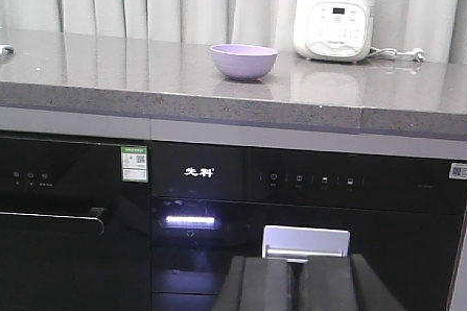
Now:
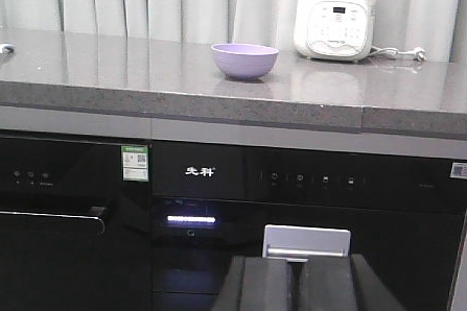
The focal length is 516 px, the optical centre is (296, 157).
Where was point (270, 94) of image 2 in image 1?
[269, 95]
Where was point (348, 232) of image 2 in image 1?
[347, 232]
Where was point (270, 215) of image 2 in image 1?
[269, 216]
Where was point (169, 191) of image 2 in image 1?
[169, 192]
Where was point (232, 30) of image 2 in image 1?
[231, 31]
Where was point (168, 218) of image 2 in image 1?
[168, 219]
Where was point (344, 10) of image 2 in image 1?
[343, 11]
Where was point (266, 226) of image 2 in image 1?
[266, 227]
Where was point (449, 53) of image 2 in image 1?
[448, 54]
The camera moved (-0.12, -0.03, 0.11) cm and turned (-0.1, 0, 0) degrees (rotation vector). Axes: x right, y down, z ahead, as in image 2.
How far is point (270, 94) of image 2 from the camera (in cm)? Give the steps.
In image 1: (269, 95)
Lens distortion: small
Corrected for the turn = (269, 95) rotated by (0.1, 0, 0) degrees = (269, 94)
Shift in x = 269 - 270 = -1 px, too small to triangulate
Estimated depth ≈ 92.8 cm
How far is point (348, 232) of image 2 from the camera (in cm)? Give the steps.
In image 1: (347, 232)
Lens distortion: small
Corrected for the turn = (347, 232) rotated by (0.1, 0, 0) degrees = (347, 231)
Shift in x = 347 - 348 = -1 px, too small to triangulate
Estimated depth ≈ 98.7 cm
